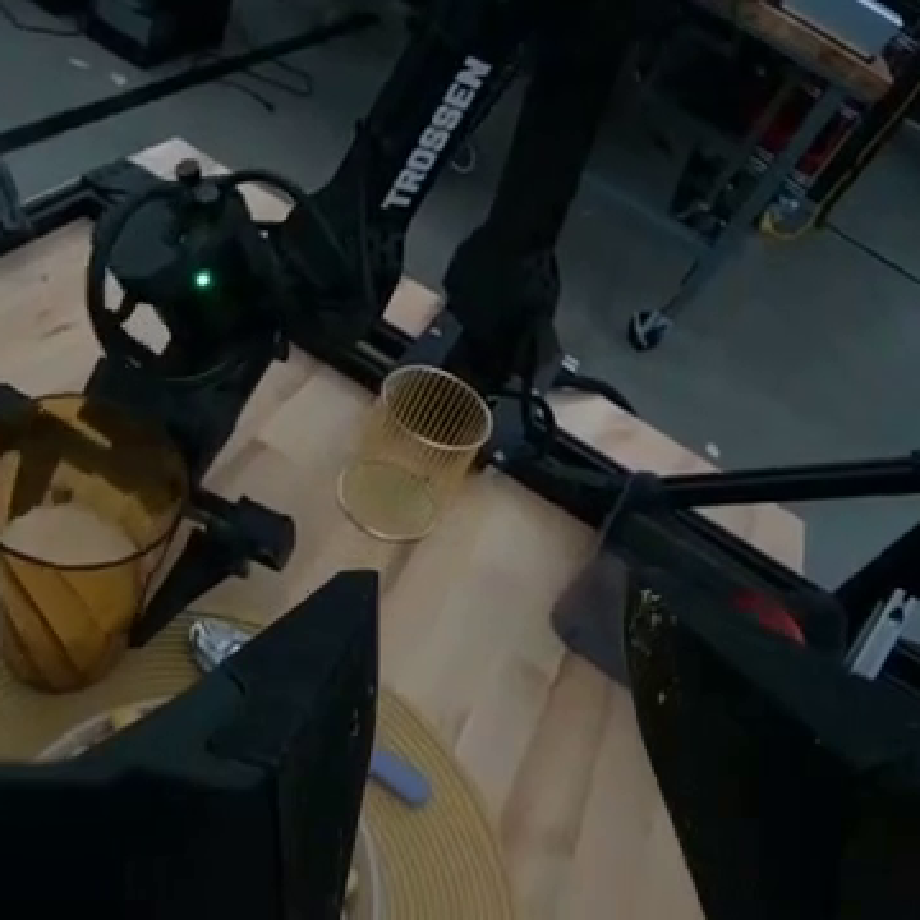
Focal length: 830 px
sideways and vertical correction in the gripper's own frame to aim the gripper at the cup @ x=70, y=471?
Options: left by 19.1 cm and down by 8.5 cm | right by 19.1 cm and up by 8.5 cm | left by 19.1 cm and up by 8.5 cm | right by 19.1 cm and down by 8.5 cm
left by 19.1 cm and down by 8.5 cm
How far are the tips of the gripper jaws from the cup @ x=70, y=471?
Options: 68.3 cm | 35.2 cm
35.2 cm
